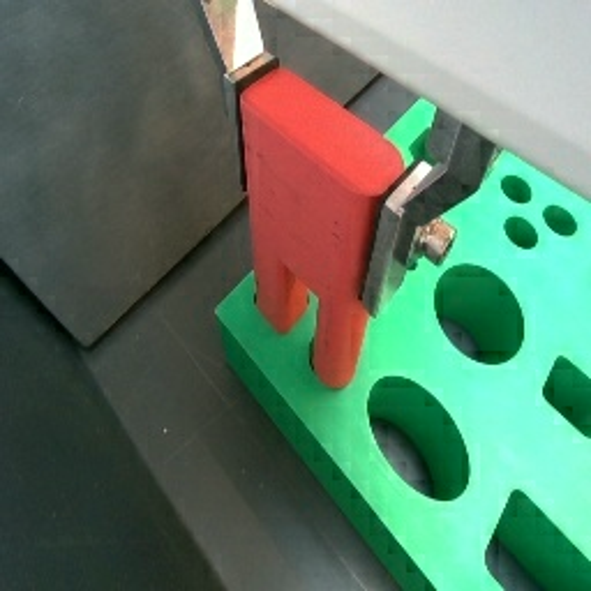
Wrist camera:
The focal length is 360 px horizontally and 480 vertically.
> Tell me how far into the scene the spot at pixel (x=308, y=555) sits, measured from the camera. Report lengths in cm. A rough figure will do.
20 cm.
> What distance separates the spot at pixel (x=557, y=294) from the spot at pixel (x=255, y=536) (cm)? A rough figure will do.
21 cm.
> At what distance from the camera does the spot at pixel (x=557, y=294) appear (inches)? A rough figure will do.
9 in.
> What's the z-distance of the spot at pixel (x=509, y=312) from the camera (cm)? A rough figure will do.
22 cm.
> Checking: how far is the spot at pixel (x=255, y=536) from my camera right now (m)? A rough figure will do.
0.21 m.
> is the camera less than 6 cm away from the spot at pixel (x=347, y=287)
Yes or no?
No.
